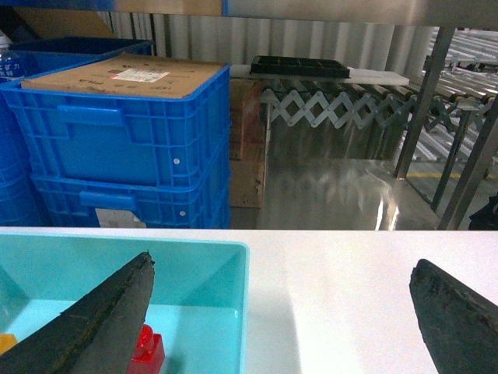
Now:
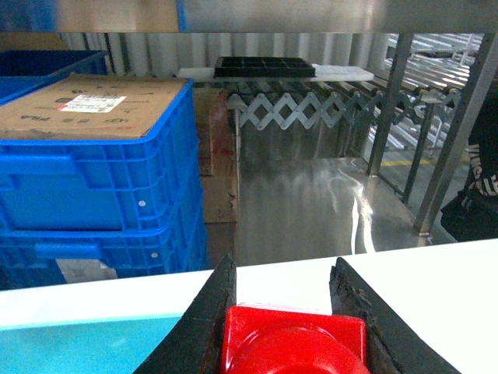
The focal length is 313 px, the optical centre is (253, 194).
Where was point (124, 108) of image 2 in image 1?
[168, 80]
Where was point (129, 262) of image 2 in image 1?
[159, 217]
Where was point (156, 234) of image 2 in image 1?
[186, 191]
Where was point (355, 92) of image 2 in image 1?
[389, 95]
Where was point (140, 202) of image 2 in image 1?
[175, 160]
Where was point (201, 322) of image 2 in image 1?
on the gripper
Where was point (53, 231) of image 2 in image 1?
[96, 181]
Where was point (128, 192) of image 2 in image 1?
[165, 149]
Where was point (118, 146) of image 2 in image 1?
[162, 102]
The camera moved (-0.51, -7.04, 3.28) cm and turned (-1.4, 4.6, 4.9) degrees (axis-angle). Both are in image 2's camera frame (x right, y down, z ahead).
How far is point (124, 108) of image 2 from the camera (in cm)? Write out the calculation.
Match in image 1: (168, 80)
Lens distortion: small
Corrected for the turn = (168, 80) rotated by (1.4, -4.6, -4.9) degrees = (129, 77)
Shift in y = 77 - 108 = -31 px
Pixels from centre = 77 - 194 = -117 px
Depth = (focal length · move down - pixels from centre · move ahead) / shift = (313 · (-7.04) - (-117) · 3.28) / (-31) = (-2203.52 - (-383.76)) / (-31) = -1819.76 / (-31) = 58.7 cm
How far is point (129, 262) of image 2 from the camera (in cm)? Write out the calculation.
Match in image 1: (159, 217)
Lens distortion: small
Corrected for the turn = (159, 217) rotated by (1.4, -4.6, -4.9) degrees = (133, 219)
Shift in y = 219 - 262 = -43 px
Pixels from centre = 219 - 194 = 25 px
Depth = (focal length · move down - pixels from centre · move ahead) / shift = (313 · (-7.04) - 25 · 3.28) / (-43) = (-2203.52 - 82) / (-43) = -2285.52 / (-43) = 53.2 cm
